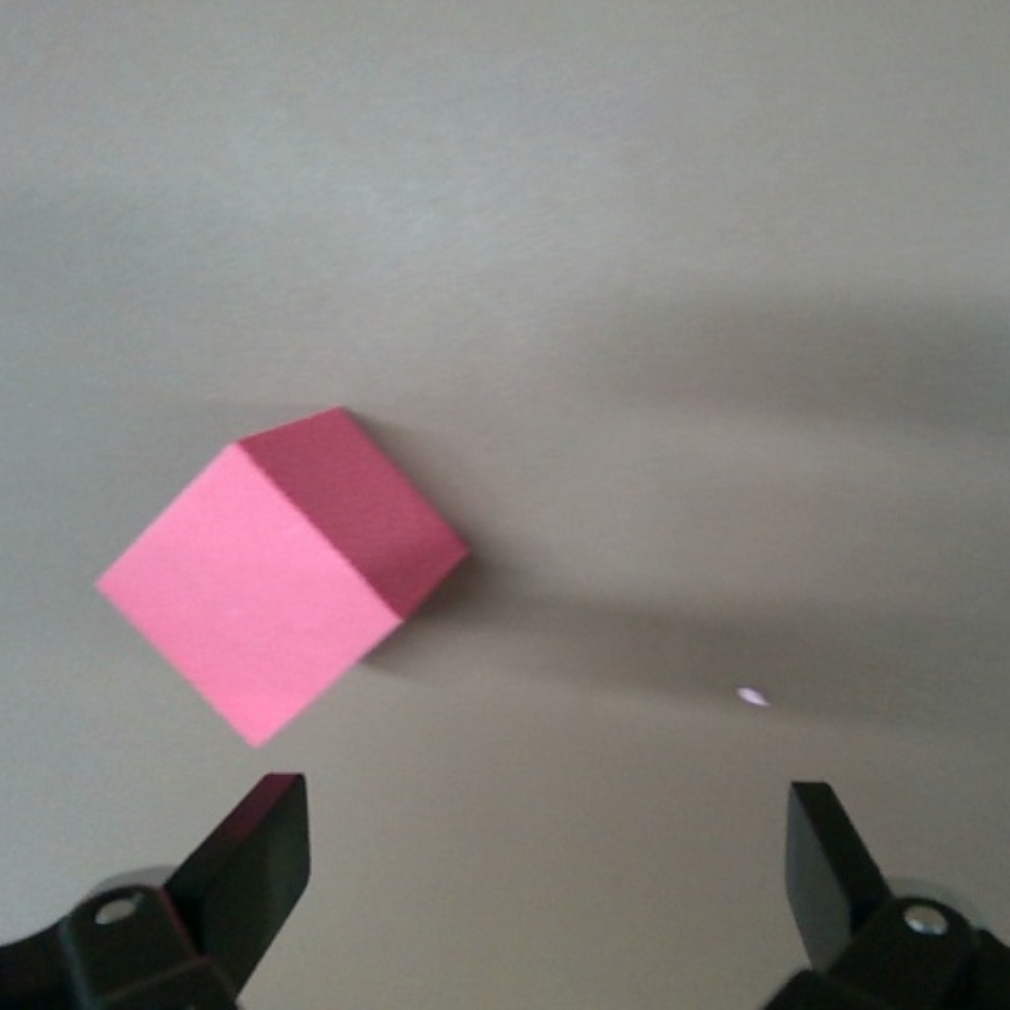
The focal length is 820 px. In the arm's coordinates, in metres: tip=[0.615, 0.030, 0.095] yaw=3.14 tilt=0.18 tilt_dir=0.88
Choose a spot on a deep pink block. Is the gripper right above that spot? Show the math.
Deep pink block: pixel (301, 548)
Spot straight below the gripper: (603, 638)
Error right in the picture ~ -0.066 m
Error up in the picture ~ 0.046 m
Picture right, in the arm's axes = (cos(yaw), sin(yaw)) = (cos(3.14), sin(3.14)) = (-1.000, 0.002)
Picture up, in the arm's axes = (-sin(yaw), cos(yaw)) = (-0.002, -1.000)
Move = error right * picture right + error up * picture up = -0.066 * (-1.000, 0.002) + 0.046 * (-0.002, -1.000) = (0.066, -0.046) m
New position = tip + move = (0.615, 0.030) + (0.066, -0.046) = (0.681, -0.016) m
Length of the move = sqrt(0.066**2 + (-0.046)**2) = 0.080 m
Lined up (within 0.02 m)? 0.080 >= 0.02, so no
